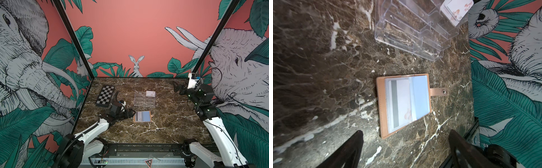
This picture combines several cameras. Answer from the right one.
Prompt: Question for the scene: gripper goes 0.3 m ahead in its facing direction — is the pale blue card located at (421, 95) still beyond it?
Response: Nope.

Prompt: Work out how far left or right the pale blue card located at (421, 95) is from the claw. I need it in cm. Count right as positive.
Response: 4.3

